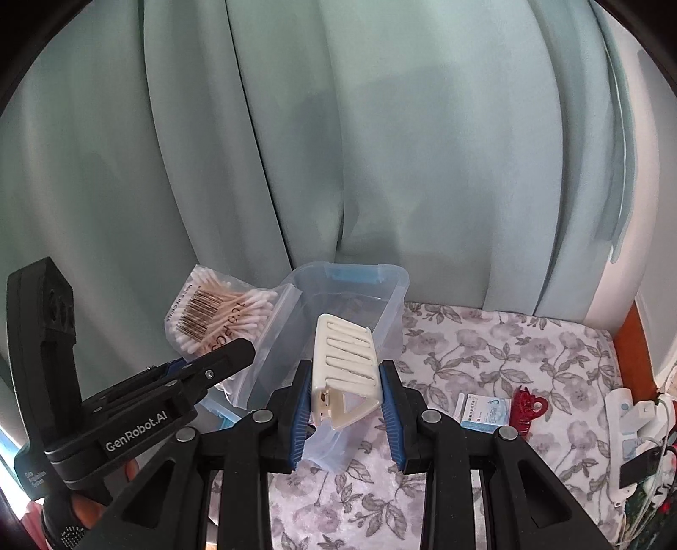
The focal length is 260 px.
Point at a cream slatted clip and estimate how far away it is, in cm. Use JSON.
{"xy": [342, 360], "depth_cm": 11.6}
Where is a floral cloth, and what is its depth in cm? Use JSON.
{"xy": [486, 351], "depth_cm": 40.9}
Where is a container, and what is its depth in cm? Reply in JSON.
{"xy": [391, 313], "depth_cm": 31.6}
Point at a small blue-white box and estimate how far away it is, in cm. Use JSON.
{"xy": [482, 408], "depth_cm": 30.8}
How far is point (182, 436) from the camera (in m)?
0.061
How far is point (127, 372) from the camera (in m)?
0.267
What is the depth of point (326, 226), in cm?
46.1
